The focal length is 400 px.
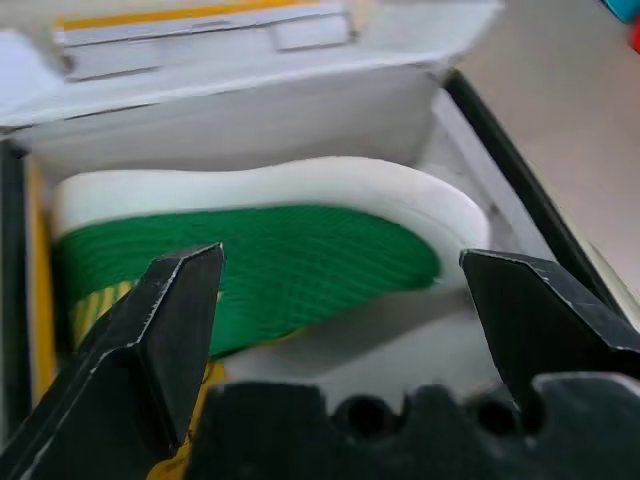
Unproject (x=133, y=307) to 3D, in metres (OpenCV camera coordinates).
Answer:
(-0.029, 0.011, 0.063)

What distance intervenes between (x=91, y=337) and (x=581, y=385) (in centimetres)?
7.0

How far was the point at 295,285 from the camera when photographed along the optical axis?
136 millimetres

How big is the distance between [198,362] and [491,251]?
6.8 cm

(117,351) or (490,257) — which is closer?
(117,351)

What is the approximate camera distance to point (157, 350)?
0.198 feet

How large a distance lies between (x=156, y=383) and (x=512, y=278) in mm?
68

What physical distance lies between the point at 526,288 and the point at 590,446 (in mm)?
33

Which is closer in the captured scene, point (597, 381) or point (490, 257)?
point (597, 381)

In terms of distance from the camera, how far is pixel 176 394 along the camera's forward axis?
66 millimetres

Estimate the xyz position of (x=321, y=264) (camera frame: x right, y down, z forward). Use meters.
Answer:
(0.002, 0.009, 0.137)

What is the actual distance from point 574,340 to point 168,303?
2.63 inches

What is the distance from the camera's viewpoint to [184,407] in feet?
0.228

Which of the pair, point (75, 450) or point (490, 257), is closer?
point (75, 450)

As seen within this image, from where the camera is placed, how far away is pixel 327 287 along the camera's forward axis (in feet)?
0.446

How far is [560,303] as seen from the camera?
6.5cm

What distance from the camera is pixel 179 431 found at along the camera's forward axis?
67 millimetres

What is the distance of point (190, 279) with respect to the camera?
0.250 ft

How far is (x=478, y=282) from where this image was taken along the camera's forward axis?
3.65 inches

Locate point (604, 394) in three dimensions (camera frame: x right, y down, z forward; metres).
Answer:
(0.038, 0.020, 0.051)
